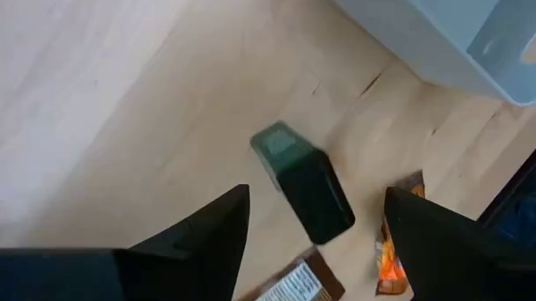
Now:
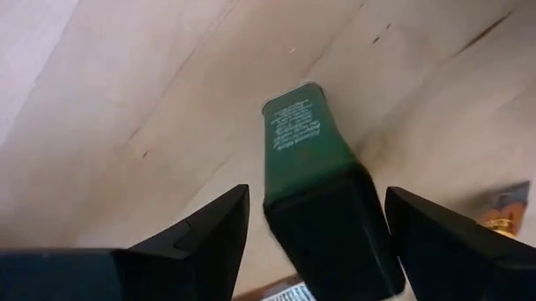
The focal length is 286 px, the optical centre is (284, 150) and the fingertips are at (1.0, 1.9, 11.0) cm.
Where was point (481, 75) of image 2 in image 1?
[376, 107]
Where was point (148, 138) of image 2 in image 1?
[169, 173]
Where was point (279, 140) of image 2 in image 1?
[272, 150]
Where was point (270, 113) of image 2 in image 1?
[259, 142]
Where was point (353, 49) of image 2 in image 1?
[302, 98]
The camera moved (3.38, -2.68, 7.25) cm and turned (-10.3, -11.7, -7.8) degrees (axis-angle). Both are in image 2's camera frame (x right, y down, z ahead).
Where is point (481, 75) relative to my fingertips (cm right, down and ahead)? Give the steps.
In image 1: (376, 107)
Lens distortion: small, but there's too little parallax to triangulate reliably
Estimated depth ≈ 14.8 cm
Right of the camera = (x − centre x) × depth / focal length = (481 − 284) × 14.8 / 286 = 10.2 cm
Down from the camera = (y − centre y) × depth / focal length = (75 − 150) × 14.8 / 286 = -3.9 cm
From the fingertips = (right, down, depth) − fingertips = (10.2, -3.9, 14.8) − (1.0, 1.9, 11.0) = (9.2, -5.8, 3.8) cm
If I closed now, would that point be between the fingertips? no
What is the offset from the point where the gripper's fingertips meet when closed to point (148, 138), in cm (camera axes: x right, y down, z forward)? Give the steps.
In image 1: (169, 173)
Lens distortion: small
Corrected for the turn = (169, 173) rotated by (10.3, 11.7, 7.8) degrees = (234, 110)
Parallax in x = 234 − 148 = 86 px
Pixels from centre = 234 − 284 = -50 px
Depth = (focal length × move right − pixels from centre × move ahead) / parallax = (286 × 3.38 − (-50) × 7.25) / 86 = (966.68 − (-362.5)) / 86 = 1329.18 / 86 = 15.5 cm
Right of the camera = (x − centre x) × depth / focal length = (148 − 284) × 15.5 / 286 = -7.4 cm
Down from the camera = (y − centre y) × depth / focal length = (138 − 150) × 15.5 / 286 = -0.7 cm
From the fingertips = (right, down, depth) − fingertips = (-7.4, -0.7, 15.5) − (1.0, 1.9, 11.0) = (-8.4, -2.6, 4.5) cm
If I closed now, would that point be between the fingertips? no
